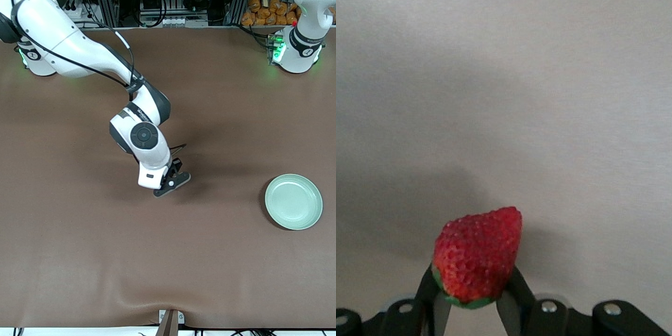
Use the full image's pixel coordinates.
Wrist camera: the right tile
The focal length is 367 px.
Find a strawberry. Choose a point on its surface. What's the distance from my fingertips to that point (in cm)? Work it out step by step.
Where the fingertips would meet: at (475, 277), depth ≈ 16.4 cm
Strawberry: at (477, 254), depth ≈ 12.6 cm
Forward = object depth − fingertip depth = 12.6 − 16.4 = -3.8 cm
Right of the fingertips ≈ 0.3 cm
Down from the fingertips ≈ -2.2 cm
Straight-line distance = √(forward² + right² + down²) = √((-3.8)² + 0.3² + (-2.2)²) = 4.4 cm
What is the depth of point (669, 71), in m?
0.170
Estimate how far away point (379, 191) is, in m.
0.190
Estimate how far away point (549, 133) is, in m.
0.177
